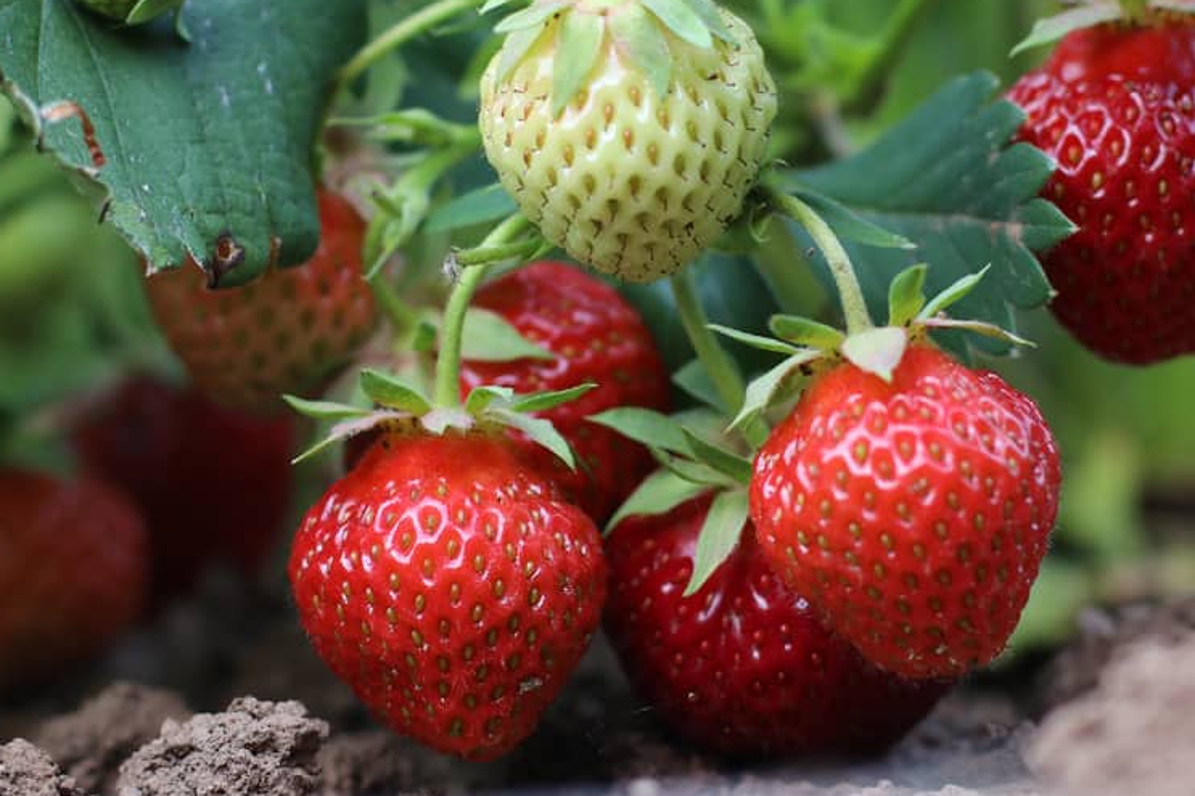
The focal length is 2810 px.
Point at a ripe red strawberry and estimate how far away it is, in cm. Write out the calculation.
Location: (743, 650)
Opposite edges: (605, 553), (890, 742)
Size in the image = √((890 − 605)² + (742 − 553)²) = 342 px
Real size ≈ 3.2 cm
Depth = focal length × real size / size in the image = 2810 × 3.2 / 342 = 26.3 cm
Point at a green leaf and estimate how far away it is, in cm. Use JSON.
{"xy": [103, 77], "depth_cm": 26.2}
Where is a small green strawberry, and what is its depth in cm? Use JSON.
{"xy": [626, 111], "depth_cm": 23.9}
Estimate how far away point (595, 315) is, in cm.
27.6
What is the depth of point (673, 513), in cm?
26.8
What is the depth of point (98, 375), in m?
0.357
